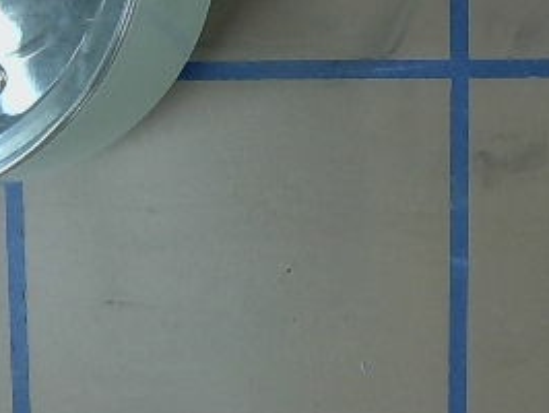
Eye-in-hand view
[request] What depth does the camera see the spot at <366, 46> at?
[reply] 0.497 metres
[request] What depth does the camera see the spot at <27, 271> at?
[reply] 0.554 metres
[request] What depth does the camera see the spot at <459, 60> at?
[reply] 0.490 metres
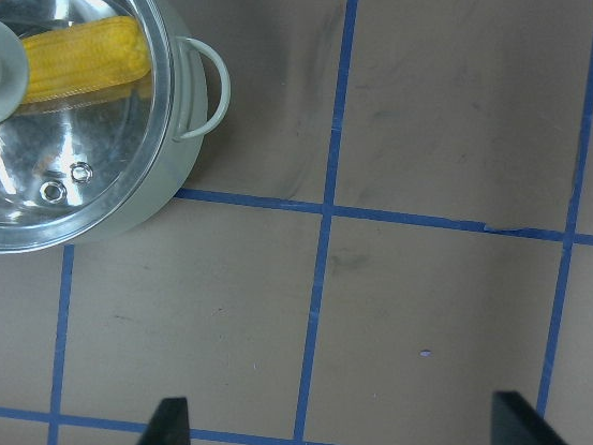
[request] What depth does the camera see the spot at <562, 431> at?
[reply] 0.497 metres
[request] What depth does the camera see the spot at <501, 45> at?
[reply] 0.465 metres
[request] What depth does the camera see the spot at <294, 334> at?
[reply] 0.490 metres
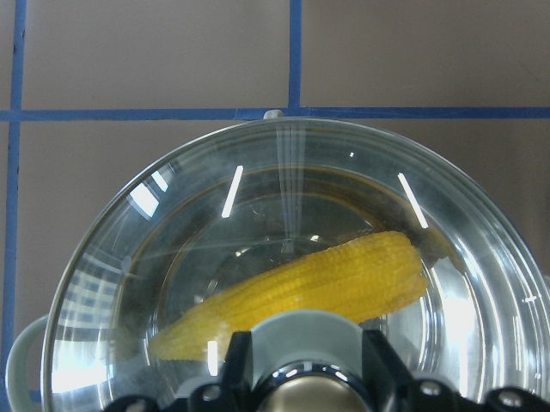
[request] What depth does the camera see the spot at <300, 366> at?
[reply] 0.131 metres
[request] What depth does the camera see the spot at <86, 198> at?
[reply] 0.336 metres
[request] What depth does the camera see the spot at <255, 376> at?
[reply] 0.139 metres
